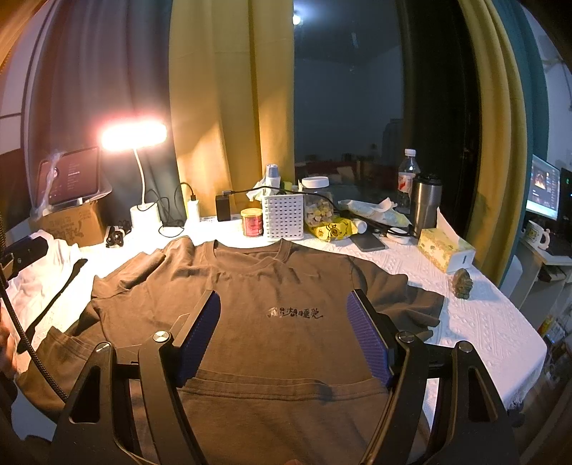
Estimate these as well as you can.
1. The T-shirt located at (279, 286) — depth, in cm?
36.3cm
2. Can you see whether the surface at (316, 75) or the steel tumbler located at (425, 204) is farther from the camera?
The surface at (316, 75)
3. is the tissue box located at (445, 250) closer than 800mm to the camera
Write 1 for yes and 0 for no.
1
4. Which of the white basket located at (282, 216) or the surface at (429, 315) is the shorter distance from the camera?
The surface at (429, 315)
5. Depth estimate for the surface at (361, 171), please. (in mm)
824mm
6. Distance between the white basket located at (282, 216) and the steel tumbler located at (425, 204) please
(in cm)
36.8cm
